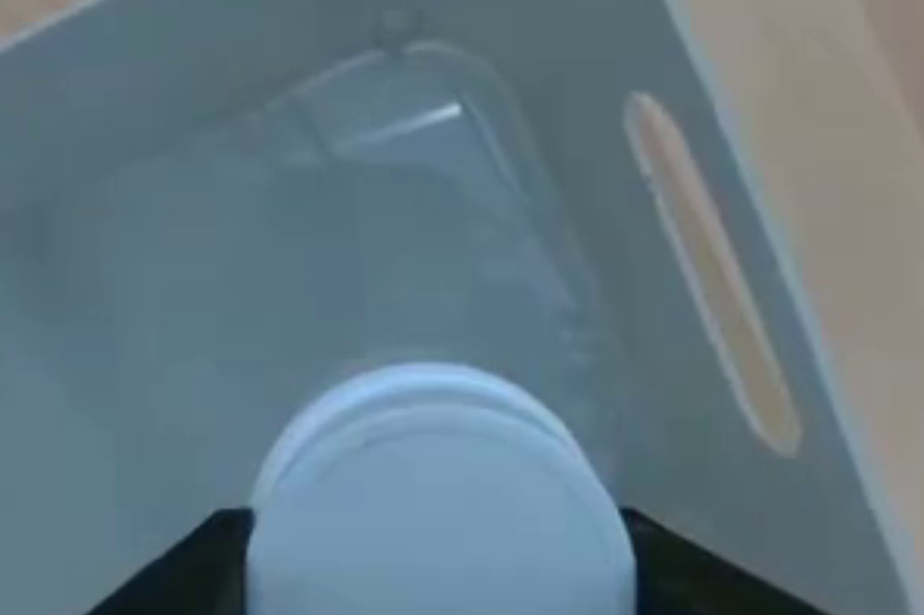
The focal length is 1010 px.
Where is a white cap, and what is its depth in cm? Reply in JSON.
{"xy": [441, 513], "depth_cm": 8.7}
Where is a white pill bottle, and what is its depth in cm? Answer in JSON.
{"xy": [441, 575], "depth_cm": 8.7}
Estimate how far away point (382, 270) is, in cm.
20.8
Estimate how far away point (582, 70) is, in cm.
16.1
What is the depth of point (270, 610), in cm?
8.8
